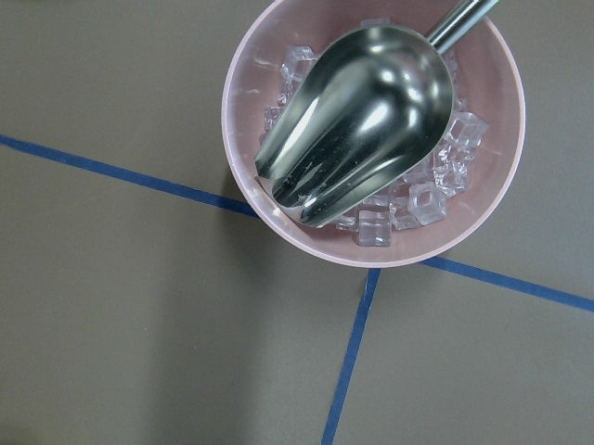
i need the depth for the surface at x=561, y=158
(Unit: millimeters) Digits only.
374
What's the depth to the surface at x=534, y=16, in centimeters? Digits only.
37.8
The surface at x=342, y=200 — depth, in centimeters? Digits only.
30.8
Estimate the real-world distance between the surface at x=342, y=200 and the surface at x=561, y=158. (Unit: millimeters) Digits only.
212
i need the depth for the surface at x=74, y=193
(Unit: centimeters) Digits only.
37.8
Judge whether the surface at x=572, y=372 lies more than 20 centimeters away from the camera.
yes
